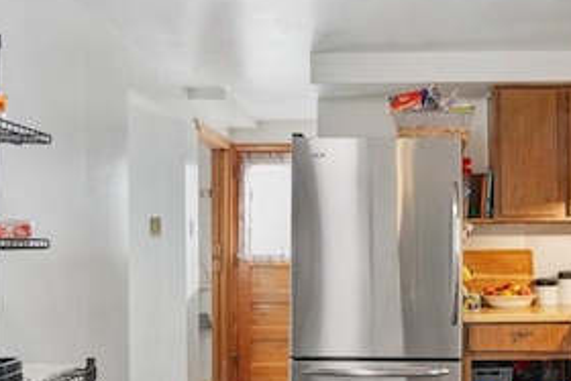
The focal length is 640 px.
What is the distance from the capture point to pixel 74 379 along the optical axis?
2.10 m

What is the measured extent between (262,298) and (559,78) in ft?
10.0

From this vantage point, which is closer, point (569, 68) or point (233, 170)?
point (569, 68)

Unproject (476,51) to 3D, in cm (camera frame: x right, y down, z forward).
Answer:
(105, -76, 349)

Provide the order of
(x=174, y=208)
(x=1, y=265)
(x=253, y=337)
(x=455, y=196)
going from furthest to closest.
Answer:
(x=253, y=337)
(x=174, y=208)
(x=455, y=196)
(x=1, y=265)

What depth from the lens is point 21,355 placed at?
2.55 m

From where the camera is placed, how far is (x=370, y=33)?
3.32 meters

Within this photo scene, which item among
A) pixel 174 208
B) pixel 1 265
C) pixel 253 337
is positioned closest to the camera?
pixel 1 265

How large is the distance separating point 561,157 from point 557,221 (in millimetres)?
346

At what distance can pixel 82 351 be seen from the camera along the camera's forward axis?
9.77 feet

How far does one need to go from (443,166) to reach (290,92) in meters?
1.87

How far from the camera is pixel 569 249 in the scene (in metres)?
3.55

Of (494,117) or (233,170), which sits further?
(233,170)

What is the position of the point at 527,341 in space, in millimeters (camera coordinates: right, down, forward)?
(1194, 744, 2977)

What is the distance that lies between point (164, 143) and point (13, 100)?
6.23 feet

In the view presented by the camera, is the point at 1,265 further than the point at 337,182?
No

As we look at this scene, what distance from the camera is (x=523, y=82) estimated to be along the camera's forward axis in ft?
11.3

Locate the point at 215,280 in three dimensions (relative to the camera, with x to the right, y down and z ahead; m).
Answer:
(-0.54, 0.73, 5.28)

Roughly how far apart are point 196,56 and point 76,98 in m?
0.98

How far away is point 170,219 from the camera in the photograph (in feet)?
14.6

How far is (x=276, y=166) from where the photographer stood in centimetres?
558

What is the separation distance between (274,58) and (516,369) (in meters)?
2.22

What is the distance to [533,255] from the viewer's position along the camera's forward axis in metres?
3.60
